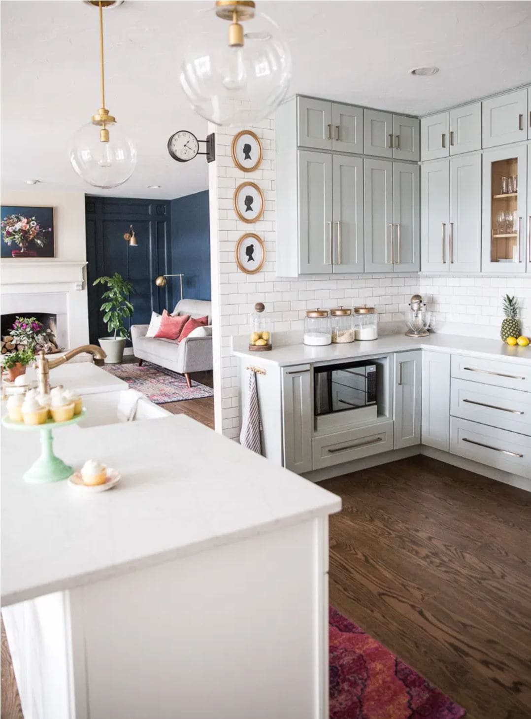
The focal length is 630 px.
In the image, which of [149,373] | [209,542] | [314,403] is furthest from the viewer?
[149,373]

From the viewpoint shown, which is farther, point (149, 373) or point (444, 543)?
point (149, 373)

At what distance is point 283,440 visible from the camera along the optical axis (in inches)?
163

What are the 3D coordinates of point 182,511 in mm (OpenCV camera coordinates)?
(-220, 402, 1670)

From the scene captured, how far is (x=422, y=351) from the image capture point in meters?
4.80

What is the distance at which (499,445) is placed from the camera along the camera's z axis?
167 inches

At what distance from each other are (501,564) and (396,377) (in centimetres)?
173

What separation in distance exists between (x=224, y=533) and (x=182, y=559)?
0.40ft

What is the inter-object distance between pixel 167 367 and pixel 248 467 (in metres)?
6.73

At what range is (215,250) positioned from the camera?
14.5 ft

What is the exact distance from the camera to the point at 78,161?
2318 mm

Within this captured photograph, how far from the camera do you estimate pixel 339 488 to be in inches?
171

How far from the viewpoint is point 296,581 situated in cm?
174

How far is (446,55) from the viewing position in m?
3.61

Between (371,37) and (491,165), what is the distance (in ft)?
5.52

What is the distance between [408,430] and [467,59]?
2.55 metres

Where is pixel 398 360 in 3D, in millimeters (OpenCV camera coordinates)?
(980, 11, 4668)

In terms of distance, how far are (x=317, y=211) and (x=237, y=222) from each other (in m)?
0.59

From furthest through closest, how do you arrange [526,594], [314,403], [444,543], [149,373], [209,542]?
[149,373], [314,403], [444,543], [526,594], [209,542]

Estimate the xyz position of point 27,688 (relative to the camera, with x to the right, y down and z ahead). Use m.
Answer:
(-0.78, 1.07, 2.07)

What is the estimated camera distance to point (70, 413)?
6.11 feet

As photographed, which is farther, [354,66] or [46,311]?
[46,311]
